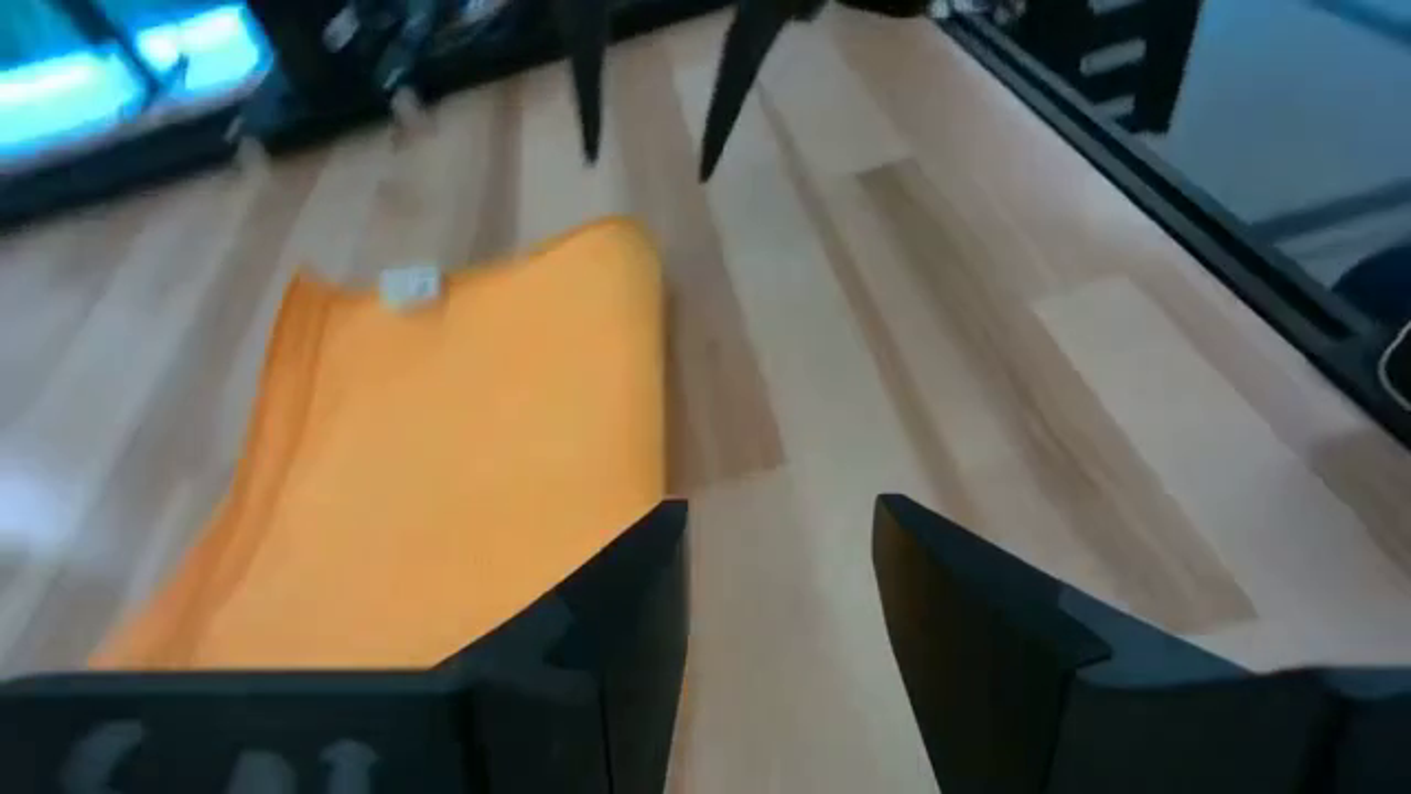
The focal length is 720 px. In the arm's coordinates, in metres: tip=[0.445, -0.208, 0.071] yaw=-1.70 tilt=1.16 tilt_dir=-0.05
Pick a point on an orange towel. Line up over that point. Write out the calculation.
Orange towel: pixel (453, 464)
Where the gripper would land: (823, 738)
Offset right in the picture ≈ -0.119 m
Offset up in the picture ≈ 0.102 m
Picture right, in the arm's axes = (cos(yaw), sin(yaw)) = (cos(-1.70), sin(-1.70)) = (-0.129, -0.992)
Picture up, in the arm's axes = (-sin(yaw), cos(yaw)) = (0.992, -0.129)
Move = offset right * picture right + offset up * picture up = -0.119 * (-0.129, -0.992) + 0.102 * (0.992, -0.129) = (0.117, 0.105) m
New position = tip + move = (0.445, -0.208) + (0.117, 0.105) = (0.562, -0.103) m
Length of the move = sqrt(0.117^2 + 0.105^2) = 0.157 m
Lined up already (within 0.02 m)? 0.157 >= 0.02, so no
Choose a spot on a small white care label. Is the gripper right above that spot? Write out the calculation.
Small white care label: pixel (413, 290)
Where the gripper would land: (823, 738)
Offset right in the picture ≈ -0.155 m
Offset up in the picture ≈ 0.195 m
Picture right, in the arm's axes = (cos(yaw), sin(yaw)) = (cos(-1.70), sin(-1.70)) = (-0.129, -0.992)
Picture up, in the arm's axes = (-sin(yaw), cos(yaw)) = (0.992, -0.129)
Move = offset right * picture right + offset up * picture up = -0.155 * (-0.129, -0.992) + 0.195 * (0.992, -0.129) = (0.213, 0.129) m
New position = tip + move = (0.445, -0.208) + (0.213, 0.129) = (0.658, -0.079) m
Length of the move = sqrt(0.213^2 + 0.129^2) = 0.249 m
Lined up (within 0.02 m)? 0.249 >= 0.02, so no
